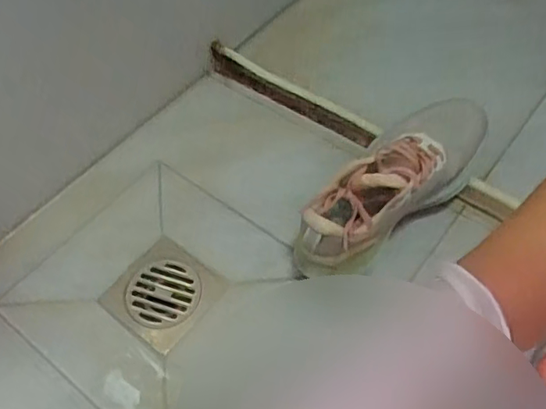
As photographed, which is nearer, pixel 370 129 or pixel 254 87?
pixel 370 129

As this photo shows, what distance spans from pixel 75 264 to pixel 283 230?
228 mm

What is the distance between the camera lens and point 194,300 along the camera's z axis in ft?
1.926

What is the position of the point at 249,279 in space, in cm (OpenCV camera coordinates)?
(-2.5, 7.9, 59.4)

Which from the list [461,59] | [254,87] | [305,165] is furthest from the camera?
[461,59]

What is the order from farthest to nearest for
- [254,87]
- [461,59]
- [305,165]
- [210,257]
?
1. [461,59]
2. [254,87]
3. [305,165]
4. [210,257]

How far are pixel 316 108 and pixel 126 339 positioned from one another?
0.352 meters

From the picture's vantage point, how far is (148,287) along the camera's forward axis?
596 millimetres

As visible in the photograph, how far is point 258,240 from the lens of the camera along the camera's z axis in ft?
2.071

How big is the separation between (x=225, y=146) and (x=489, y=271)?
0.454 metres

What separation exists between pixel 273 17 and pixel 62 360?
61.7 centimetres

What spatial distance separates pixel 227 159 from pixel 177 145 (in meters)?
0.070

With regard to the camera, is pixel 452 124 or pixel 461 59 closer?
pixel 452 124

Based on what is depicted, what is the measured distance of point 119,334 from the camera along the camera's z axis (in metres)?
0.570

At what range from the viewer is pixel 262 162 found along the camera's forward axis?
2.264ft

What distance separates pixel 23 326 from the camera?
1.877 ft

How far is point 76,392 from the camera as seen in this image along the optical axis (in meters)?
0.534

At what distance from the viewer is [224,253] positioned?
2.016 ft

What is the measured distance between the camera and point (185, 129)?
70.6 cm

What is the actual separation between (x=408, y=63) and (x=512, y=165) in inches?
12.43

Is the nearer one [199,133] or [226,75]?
[199,133]

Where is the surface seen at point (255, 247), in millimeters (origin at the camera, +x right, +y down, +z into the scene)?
(-20, 48, 623)

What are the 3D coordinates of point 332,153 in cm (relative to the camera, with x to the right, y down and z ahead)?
(7.2, -6.2, 69.3)
